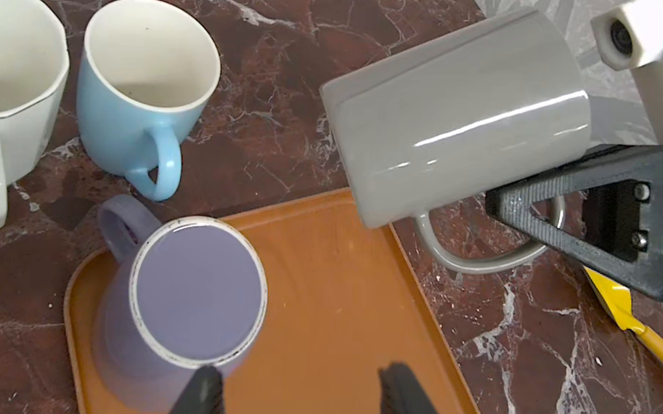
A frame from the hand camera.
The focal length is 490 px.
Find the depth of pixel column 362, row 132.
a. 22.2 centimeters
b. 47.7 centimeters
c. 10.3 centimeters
a
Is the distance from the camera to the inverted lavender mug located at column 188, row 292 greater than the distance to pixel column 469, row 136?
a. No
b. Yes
b
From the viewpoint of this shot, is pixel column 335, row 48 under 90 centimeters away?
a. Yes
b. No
a
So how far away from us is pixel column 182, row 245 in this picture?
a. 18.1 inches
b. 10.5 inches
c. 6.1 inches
b
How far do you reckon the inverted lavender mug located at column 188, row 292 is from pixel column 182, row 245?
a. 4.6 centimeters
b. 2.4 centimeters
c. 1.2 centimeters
b
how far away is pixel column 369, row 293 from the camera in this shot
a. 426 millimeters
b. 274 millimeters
a
